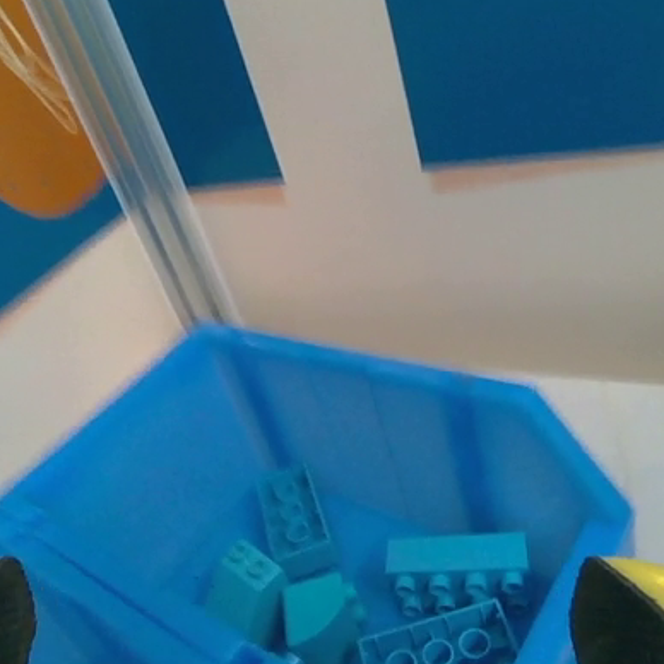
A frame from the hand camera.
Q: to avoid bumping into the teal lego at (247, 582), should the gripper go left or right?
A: right
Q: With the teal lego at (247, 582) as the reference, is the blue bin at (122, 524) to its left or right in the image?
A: left
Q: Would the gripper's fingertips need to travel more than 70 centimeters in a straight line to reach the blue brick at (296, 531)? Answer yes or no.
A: no
